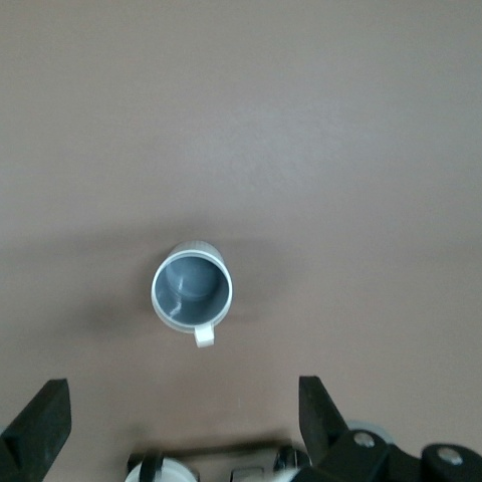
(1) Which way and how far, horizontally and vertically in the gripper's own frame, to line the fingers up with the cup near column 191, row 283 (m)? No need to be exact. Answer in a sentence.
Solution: The alignment correction needed for the cup near column 191, row 283 in gripper coordinates is 0.01m to the left and 0.03m down.
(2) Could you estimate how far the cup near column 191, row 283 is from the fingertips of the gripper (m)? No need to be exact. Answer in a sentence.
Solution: The separation between the fingertips and the cup near column 191, row 283 measures 0.32m.
